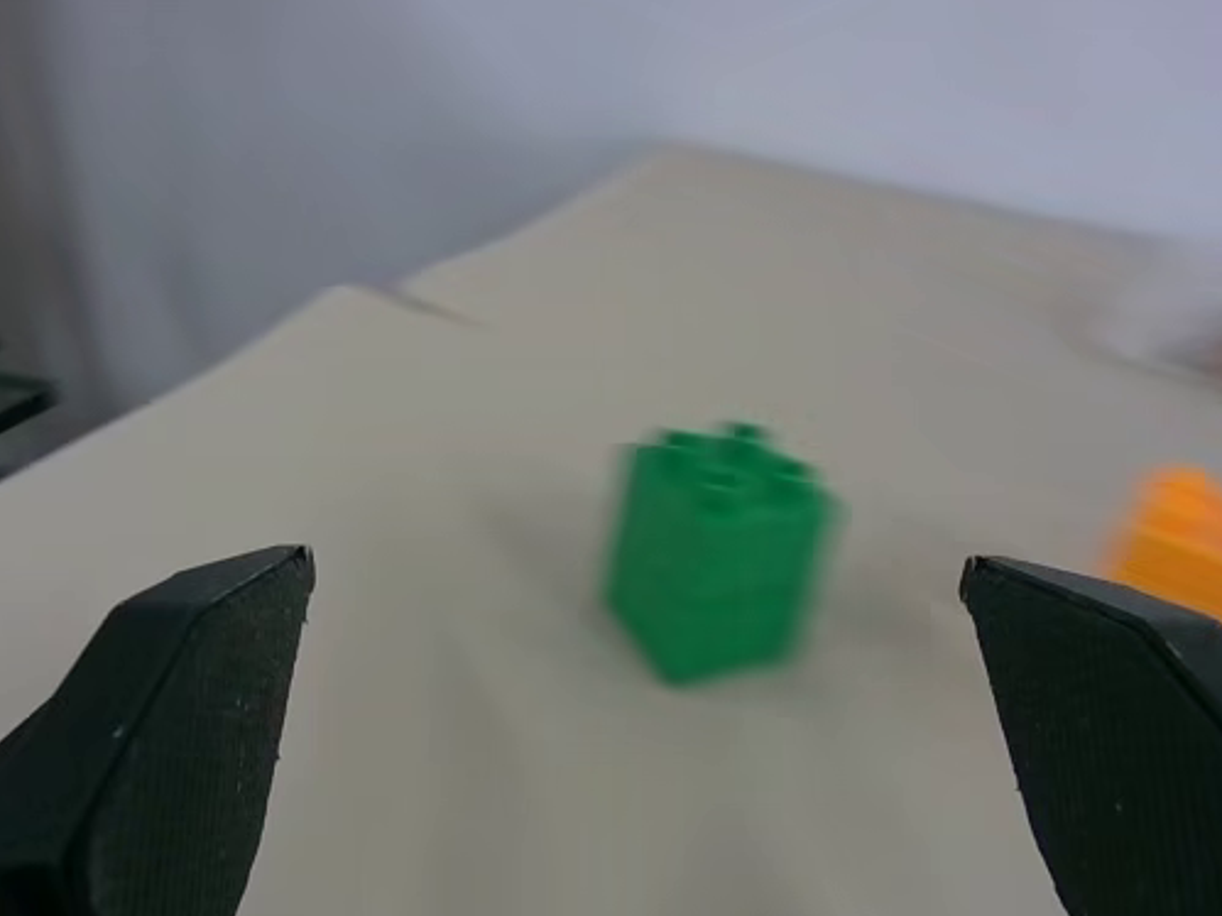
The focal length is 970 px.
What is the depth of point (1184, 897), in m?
0.068
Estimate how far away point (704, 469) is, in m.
0.199
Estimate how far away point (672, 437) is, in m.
0.207
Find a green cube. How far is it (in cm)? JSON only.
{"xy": [718, 552], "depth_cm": 19.1}
